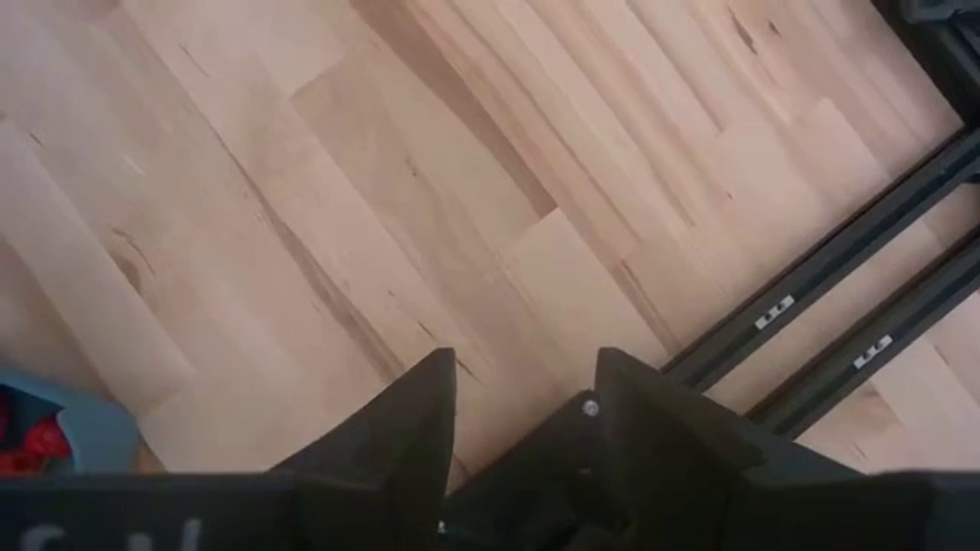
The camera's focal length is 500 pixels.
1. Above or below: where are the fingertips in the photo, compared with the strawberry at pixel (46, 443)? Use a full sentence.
The fingertips appear above the strawberry at pixel (46, 443) in the photo.
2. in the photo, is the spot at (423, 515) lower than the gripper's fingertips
Yes.
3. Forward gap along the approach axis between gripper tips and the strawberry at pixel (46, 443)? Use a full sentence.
Looking down the gripper's axis, the fingertips are behind the strawberry at pixel (46, 443) by 11.7 centimeters.
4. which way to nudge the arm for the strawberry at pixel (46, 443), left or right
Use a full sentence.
In this image, the strawberry at pixel (46, 443) sits on the gripper's left.
